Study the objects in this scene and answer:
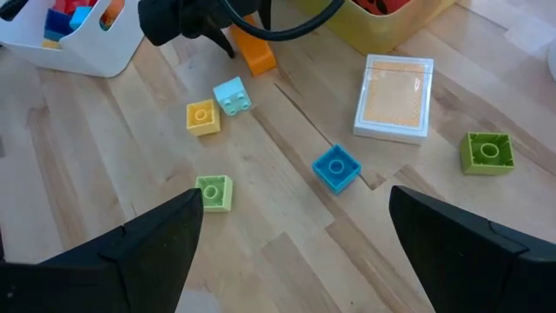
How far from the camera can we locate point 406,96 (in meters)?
0.275

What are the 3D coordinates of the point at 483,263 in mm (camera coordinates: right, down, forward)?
(50, 26, 68)

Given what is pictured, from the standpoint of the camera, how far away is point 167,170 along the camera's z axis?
317 millimetres

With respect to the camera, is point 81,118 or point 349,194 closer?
point 349,194

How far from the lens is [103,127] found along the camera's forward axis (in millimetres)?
362

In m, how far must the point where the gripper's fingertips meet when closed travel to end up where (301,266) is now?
0.163

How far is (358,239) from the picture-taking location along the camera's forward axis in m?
0.250

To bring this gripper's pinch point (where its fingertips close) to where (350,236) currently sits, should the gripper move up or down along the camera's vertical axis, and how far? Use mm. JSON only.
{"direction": "down", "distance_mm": 54}

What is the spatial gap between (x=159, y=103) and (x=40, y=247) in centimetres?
20.7

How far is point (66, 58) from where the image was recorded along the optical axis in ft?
1.213

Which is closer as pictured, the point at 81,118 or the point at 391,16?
the point at 391,16

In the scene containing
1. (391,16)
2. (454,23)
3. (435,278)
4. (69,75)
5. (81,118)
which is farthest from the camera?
(69,75)

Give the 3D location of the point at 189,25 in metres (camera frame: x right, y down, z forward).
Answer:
(-0.091, -0.135, 0.296)

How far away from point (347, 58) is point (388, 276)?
0.234 metres

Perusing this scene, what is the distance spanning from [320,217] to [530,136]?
0.206 m

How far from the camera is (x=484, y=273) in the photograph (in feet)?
0.223

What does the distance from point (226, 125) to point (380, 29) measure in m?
0.189

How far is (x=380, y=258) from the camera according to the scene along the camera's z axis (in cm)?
24.0

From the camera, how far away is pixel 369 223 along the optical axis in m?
0.253

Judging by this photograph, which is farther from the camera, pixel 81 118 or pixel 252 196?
pixel 81 118

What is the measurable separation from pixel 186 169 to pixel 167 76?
14.4 centimetres

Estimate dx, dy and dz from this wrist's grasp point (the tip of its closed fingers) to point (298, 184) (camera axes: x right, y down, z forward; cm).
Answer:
(1.1, 1.1, 17.1)

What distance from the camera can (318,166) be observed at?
10.38 inches

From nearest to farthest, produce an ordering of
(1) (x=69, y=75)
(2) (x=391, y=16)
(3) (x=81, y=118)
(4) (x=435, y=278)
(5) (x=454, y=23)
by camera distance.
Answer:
(4) (x=435, y=278)
(2) (x=391, y=16)
(5) (x=454, y=23)
(3) (x=81, y=118)
(1) (x=69, y=75)

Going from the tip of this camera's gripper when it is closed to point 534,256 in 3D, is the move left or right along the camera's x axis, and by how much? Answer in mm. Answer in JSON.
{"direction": "right", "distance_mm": 44}

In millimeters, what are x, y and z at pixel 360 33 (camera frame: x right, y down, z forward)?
(90, -128, 299)

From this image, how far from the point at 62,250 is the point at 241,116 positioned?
242 millimetres
